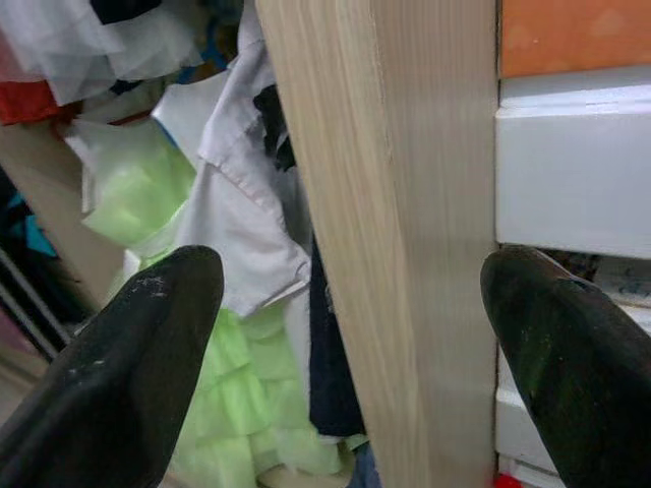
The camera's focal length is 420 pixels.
What's the range from the camera to the spot at pixel column 102, row 43? (Unit: metres) Answer in a sentence.
The picture puts the spot at pixel column 102, row 43 at a depth of 0.413 m.
What depth does the camera see the spot at pixel column 170, row 370 at? (Unit: metres) Answer in a sentence.
In this image, the depth of the spot at pixel column 170, row 370 is roughly 0.069 m.
Let me know the depth of the white shirt seen at column 244, row 203. (Unit: metres) Answer in a sentence.
The range from the camera to the white shirt seen at column 244, row 203 is 0.423 m.
Give me the depth of the spot at pixel column 158, row 296. (Unit: metres) Answer in a sentence.
As far as I can tell, the spot at pixel column 158, row 296 is 0.069 m from the camera.
whats closer to the camera the spot at pixel column 255, row 444 or the spot at pixel column 201, row 223
Answer in a sentence.
Of the spot at pixel column 255, row 444 and the spot at pixel column 201, row 223, the shallower in depth is the spot at pixel column 201, row 223.
